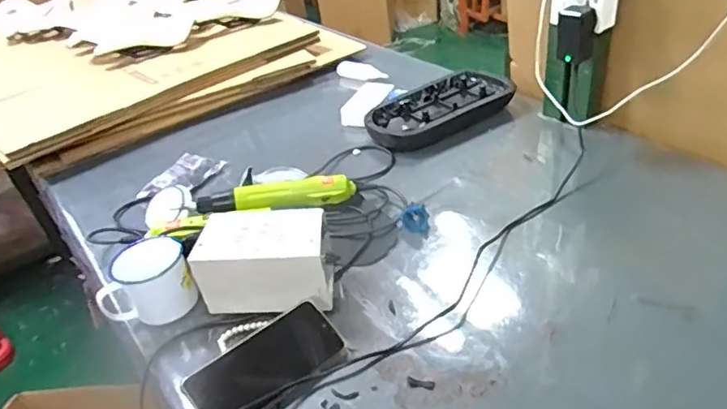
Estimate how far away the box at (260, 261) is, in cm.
68.8
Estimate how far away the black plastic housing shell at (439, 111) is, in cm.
102.2
